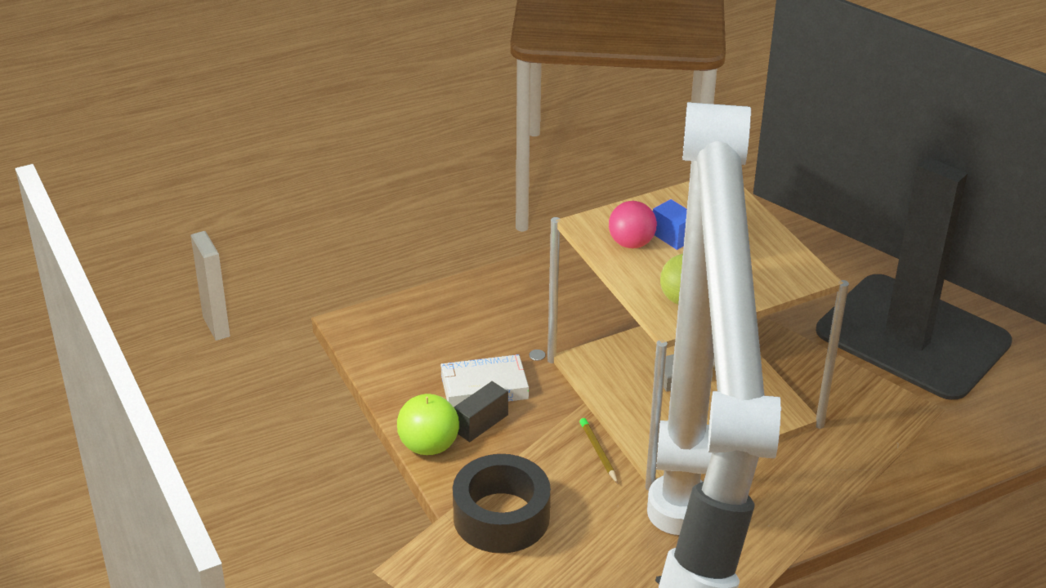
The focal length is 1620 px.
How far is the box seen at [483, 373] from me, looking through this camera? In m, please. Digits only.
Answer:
2.07
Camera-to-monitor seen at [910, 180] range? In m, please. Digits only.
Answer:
2.03
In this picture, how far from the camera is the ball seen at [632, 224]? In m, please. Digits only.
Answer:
1.89
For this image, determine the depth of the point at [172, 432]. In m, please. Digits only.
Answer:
3.08
